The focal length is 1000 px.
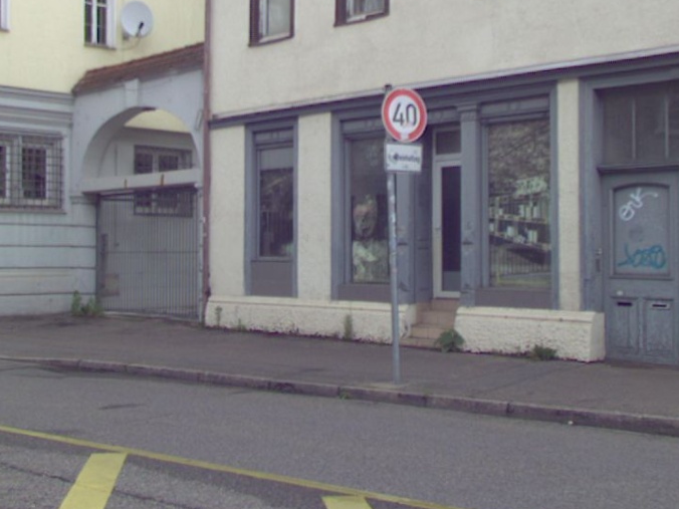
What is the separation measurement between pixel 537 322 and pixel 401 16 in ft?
15.7

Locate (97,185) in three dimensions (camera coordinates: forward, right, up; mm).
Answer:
(19974, -4907, 1373)

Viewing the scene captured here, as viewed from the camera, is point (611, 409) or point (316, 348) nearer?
point (611, 409)

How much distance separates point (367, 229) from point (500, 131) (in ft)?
8.87

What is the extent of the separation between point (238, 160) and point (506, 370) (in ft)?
22.4

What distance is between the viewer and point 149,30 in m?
21.1

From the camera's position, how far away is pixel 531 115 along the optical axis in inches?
526

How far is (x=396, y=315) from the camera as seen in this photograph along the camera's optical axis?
14632mm

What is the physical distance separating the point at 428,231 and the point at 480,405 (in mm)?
5289

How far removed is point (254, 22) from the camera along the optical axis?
1675 cm

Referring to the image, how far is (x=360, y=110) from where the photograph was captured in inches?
595

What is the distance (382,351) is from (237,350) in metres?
2.05

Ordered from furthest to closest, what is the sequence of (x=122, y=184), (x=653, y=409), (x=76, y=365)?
(x=122, y=184) → (x=76, y=365) → (x=653, y=409)

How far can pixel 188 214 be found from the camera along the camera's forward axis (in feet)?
75.2

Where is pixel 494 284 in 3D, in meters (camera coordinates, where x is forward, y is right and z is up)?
(13.86, 2.09, -0.39)

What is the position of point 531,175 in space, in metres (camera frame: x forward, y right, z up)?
(13.49, 2.51, 1.03)

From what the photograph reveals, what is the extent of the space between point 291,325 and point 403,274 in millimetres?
2260

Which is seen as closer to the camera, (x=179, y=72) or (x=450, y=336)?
(x=450, y=336)

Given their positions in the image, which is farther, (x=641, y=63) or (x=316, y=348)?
(x=316, y=348)

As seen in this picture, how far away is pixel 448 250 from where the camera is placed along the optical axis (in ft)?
49.3

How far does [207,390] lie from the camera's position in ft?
36.8

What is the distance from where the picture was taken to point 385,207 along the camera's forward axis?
15.1m

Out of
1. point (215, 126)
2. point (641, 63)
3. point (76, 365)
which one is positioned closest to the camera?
point (641, 63)
